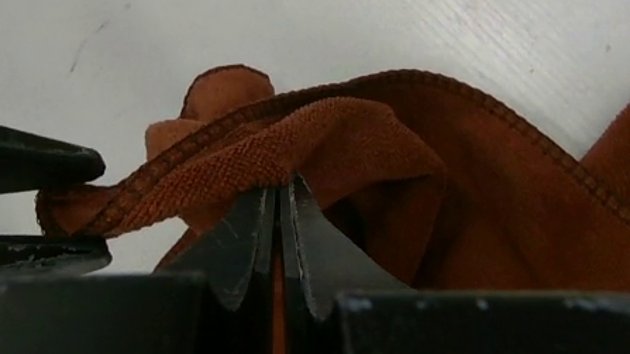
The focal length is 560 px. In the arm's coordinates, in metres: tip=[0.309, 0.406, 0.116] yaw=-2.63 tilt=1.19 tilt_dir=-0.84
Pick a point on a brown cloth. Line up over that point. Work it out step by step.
Brown cloth: at (467, 200)
Spot straight below the gripper: (278, 184)
Gap right in the image ≈ 0.033 m
Gap up in the image ≈ 0.001 m
Image right, in the arm's axes = (cos(yaw), sin(yaw)) = (cos(-2.63), sin(-2.63)) = (-0.872, -0.490)
Image up, in the arm's axes = (-sin(yaw), cos(yaw)) = (0.490, -0.872)
Move = gap right × image right + gap up × image up = 0.033 × (-0.872, -0.490) + 0.001 × (0.490, -0.872) = (-0.028, -0.017) m
Target = tip + move = (0.309, 0.406) + (-0.028, -0.017) = (0.281, 0.389) m
Distance to move = √((-0.028)² + (-0.017)²) = 0.033 m
Already lined up (within 0.02 m)? 0.033 ≥ 0.02, so no
